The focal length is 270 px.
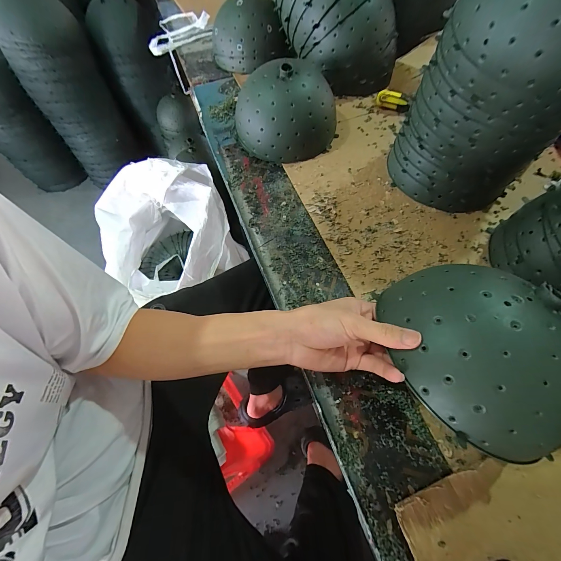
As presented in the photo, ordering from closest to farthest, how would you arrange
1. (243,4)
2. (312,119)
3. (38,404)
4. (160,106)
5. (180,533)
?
1. (38,404)
2. (180,533)
3. (312,119)
4. (243,4)
5. (160,106)

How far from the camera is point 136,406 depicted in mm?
393

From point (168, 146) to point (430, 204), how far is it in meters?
1.375

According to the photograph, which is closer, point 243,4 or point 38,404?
point 38,404

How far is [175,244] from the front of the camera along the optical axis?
112.9 centimetres

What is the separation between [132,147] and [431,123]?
67.29 inches

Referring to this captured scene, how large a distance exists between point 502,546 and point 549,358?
0.727ft

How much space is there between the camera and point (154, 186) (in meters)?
0.986

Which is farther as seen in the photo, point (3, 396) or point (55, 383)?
point (55, 383)

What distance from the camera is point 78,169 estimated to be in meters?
1.621

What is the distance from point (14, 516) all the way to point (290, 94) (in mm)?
641

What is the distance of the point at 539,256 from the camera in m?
0.355

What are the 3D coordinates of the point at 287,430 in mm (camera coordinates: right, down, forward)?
(26, 543, 993)

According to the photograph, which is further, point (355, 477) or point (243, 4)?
point (243, 4)

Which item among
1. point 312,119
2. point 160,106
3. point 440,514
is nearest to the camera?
point 440,514

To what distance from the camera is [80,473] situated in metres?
0.325

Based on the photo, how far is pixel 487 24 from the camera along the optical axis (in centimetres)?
29.3

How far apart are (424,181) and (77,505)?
2.142 feet

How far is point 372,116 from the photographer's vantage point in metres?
0.607

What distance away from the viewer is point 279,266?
0.446 meters

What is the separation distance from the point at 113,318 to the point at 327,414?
0.936 ft

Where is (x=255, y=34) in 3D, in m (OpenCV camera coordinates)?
(-0.060, -0.596, 0.664)

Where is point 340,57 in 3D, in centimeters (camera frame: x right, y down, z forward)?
(12.6, -47.1, 58.0)
